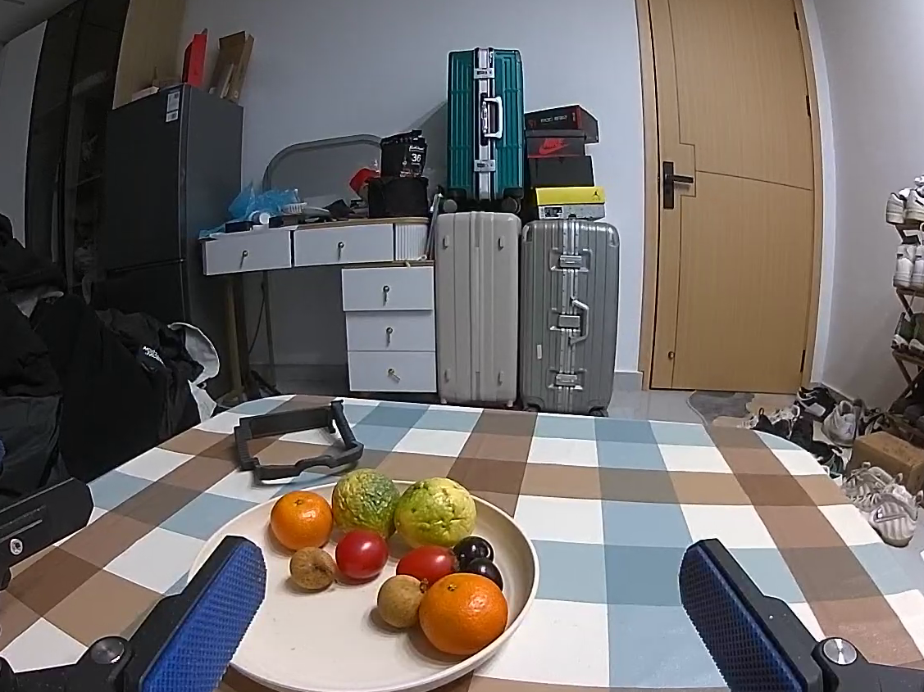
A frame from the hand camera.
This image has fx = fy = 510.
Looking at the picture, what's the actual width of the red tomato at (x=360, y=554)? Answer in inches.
Just about 1.2 in.
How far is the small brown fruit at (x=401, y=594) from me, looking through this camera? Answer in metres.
0.236 m.
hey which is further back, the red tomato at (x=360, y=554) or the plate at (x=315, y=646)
It would be the red tomato.
